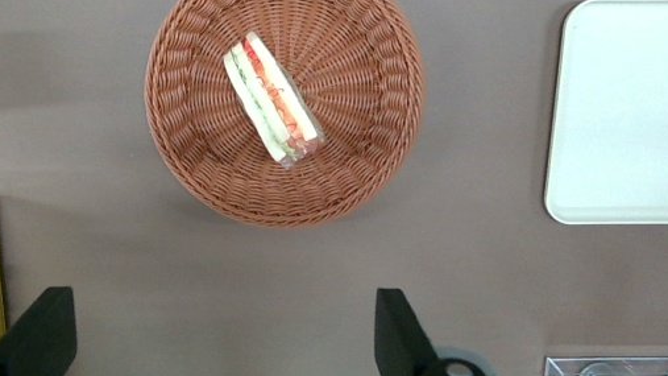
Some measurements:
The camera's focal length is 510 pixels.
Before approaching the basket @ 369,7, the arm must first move 121 mm to the right and 119 mm up.
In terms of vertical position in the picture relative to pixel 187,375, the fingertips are further up.
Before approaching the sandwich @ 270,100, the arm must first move 18 mm to the right and 27 mm up.
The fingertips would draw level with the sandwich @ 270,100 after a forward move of 341 mm.
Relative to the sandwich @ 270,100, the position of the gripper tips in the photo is lower.
